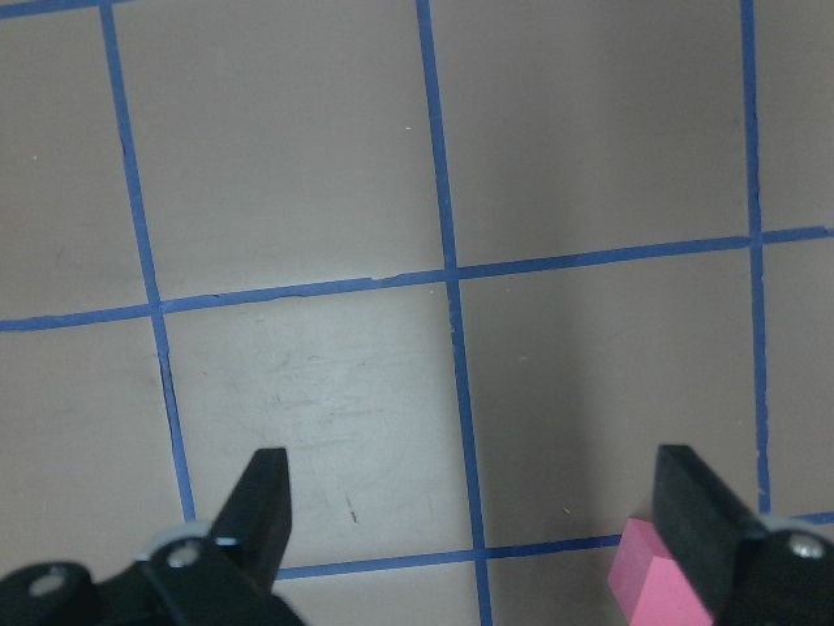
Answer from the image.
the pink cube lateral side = Right
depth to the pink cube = 44.4 centimeters
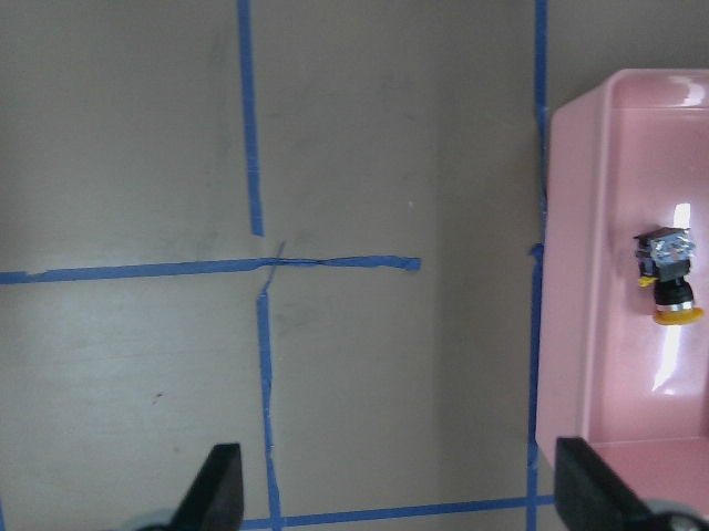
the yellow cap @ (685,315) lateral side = Right
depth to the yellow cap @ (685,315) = 42.2 centimeters
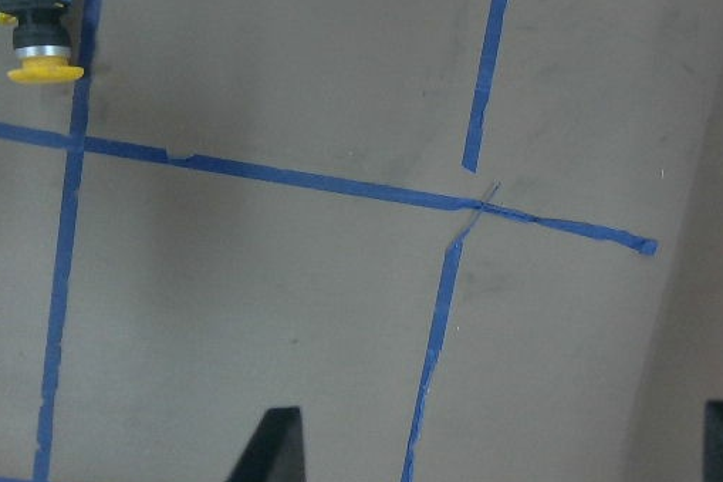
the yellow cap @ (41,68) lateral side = Left
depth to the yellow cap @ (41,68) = 36.7 centimeters
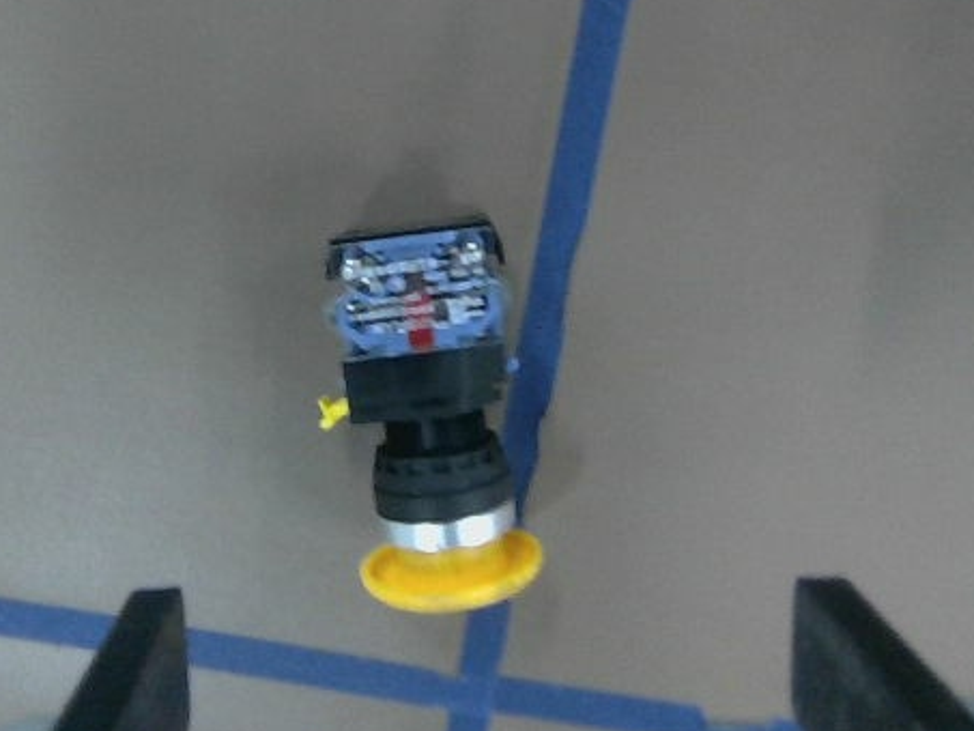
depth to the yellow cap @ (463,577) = 19.8 centimeters
